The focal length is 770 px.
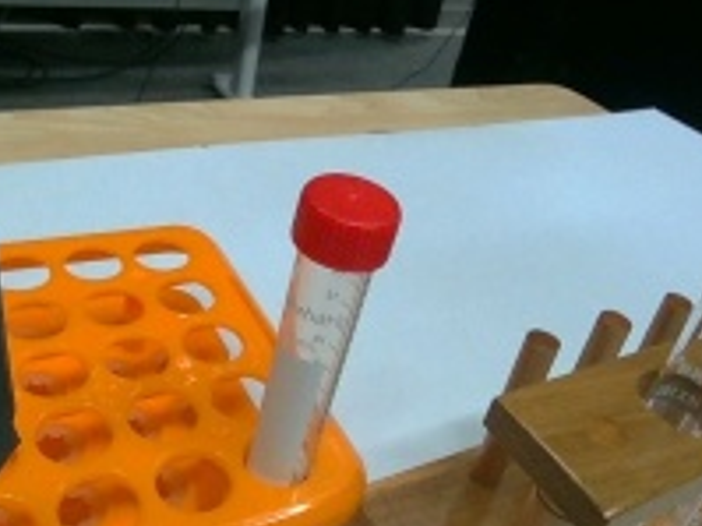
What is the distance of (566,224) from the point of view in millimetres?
439

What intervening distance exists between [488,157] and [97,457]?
36.6 centimetres

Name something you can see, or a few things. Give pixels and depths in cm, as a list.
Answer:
- standing tube (322, 330): 16.1 cm

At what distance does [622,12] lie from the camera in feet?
4.29

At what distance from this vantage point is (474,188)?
450mm

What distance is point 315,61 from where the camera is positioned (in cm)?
228.6

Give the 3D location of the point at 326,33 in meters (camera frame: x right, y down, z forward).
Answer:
(-0.084, -0.758, 2.507)

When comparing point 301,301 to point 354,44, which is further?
point 354,44

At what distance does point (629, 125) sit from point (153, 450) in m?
0.52

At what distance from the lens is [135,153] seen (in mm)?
396

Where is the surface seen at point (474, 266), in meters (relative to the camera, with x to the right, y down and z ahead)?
(0.060, 0.001, 0.379)

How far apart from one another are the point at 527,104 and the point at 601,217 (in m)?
0.22

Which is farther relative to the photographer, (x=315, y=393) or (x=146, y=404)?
(x=146, y=404)

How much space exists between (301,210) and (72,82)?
1.83 metres

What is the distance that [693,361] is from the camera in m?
0.19

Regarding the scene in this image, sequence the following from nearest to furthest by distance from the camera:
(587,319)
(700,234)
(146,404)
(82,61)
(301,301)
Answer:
(301,301) → (146,404) → (587,319) → (700,234) → (82,61)

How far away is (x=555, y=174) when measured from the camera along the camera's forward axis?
0.49 meters

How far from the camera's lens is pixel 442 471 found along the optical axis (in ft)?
0.80
